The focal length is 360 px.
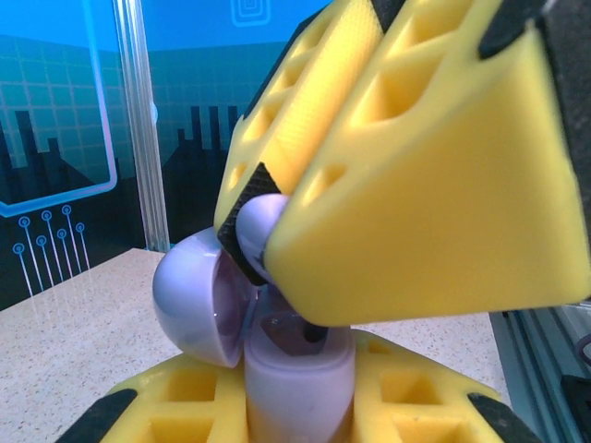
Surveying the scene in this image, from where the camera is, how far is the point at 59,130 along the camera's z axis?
612mm

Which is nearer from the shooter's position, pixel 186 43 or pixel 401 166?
pixel 401 166

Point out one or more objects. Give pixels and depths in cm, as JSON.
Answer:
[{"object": "lilac charging case", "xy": [296, 374], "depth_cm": 5.7}]

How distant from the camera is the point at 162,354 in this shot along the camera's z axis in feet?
1.48

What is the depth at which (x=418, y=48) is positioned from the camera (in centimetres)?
4.6

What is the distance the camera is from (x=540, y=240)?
0.04 metres

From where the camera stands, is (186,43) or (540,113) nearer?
(540,113)

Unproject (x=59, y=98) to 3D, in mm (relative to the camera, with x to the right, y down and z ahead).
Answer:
(-402, -209, 607)

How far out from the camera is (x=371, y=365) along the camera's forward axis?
0.228 ft

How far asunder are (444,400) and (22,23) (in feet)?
2.41

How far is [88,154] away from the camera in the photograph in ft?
2.19

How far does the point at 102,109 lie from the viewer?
0.69 meters

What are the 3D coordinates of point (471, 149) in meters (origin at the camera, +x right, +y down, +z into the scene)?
(0.018, -0.007, 0.036)

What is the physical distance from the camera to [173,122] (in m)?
0.75

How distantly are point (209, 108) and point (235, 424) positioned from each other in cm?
71.9

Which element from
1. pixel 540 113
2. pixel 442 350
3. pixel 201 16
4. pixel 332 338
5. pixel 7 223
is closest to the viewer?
pixel 540 113

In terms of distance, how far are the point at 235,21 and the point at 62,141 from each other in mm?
371
